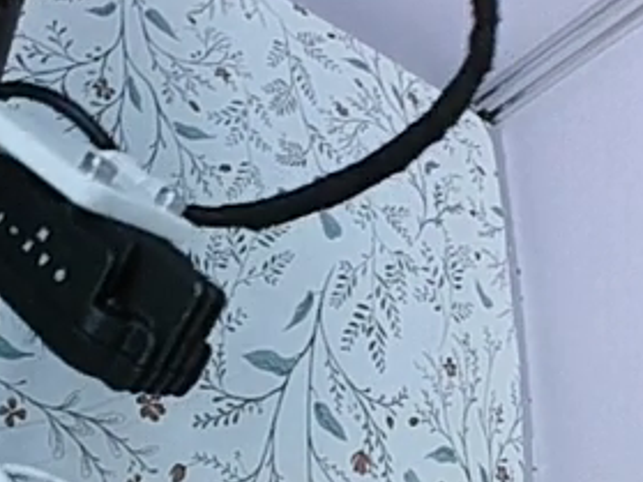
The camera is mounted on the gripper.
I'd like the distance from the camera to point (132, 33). 52.8 centimeters
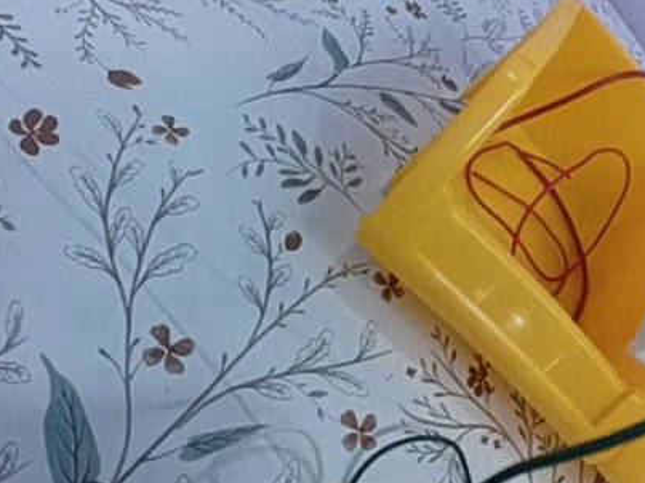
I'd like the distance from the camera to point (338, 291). 18.0 centimeters
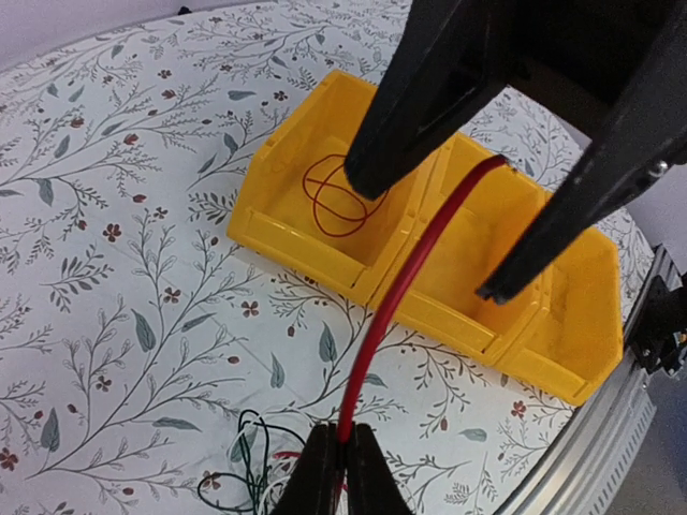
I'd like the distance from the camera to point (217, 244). 29.0 centimeters
